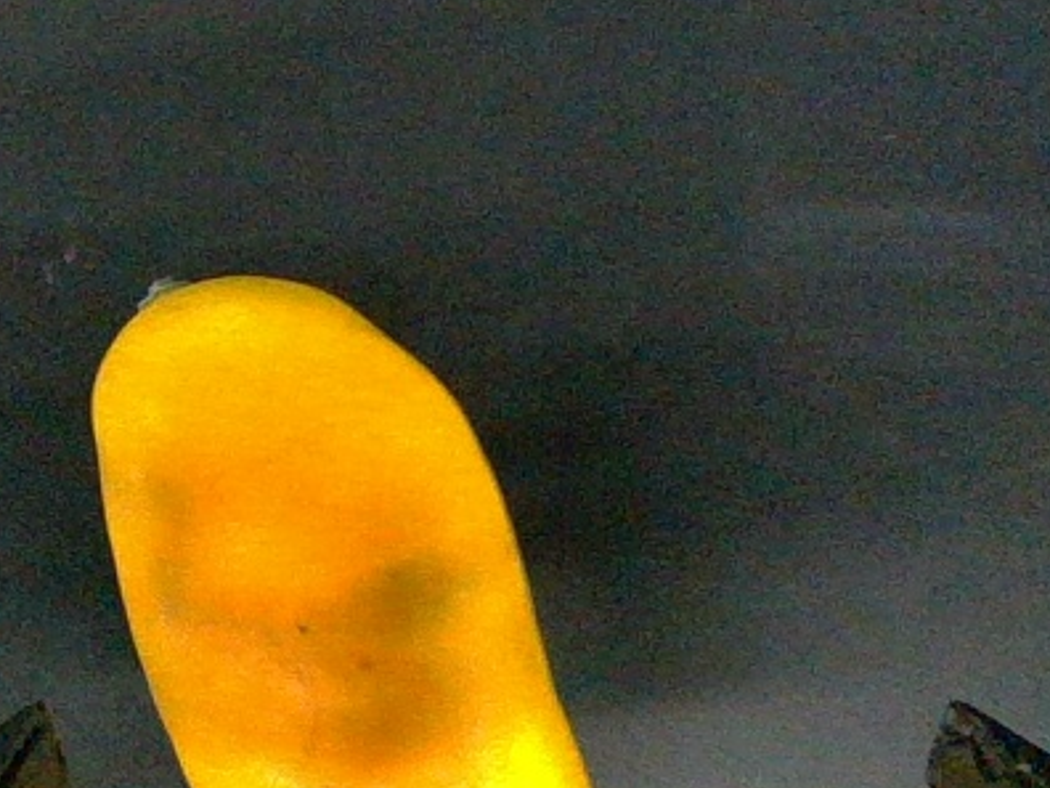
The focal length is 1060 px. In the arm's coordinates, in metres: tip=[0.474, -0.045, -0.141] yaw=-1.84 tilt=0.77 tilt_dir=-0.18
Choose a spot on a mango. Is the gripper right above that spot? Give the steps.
Mango: pixel (332, 611)
Where the gripper would land: (467, 737)
Offset right in the image ≈ -0.019 m
Offset up in the image ≈ 0.017 m
Image right, in the arm's axes = (cos(yaw), sin(yaw)) = (cos(-1.84), sin(-1.84)) = (-0.266, -0.964)
Image up, in the arm's axes = (-sin(yaw), cos(yaw)) = (0.964, -0.266)
Move = offset right × image right + offset up × image up = -0.019 × (-0.266, -0.964) + 0.017 × (0.964, -0.266) = (0.021, 0.014) m
Target = tip + move = (0.474, -0.045) + (0.021, 0.014) = (0.495, -0.031) m
Distance to move = √(0.021² + 0.014²) = 0.025 m
Lined up (within 0.02 m)? 0.025 ≥ 0.02, so no
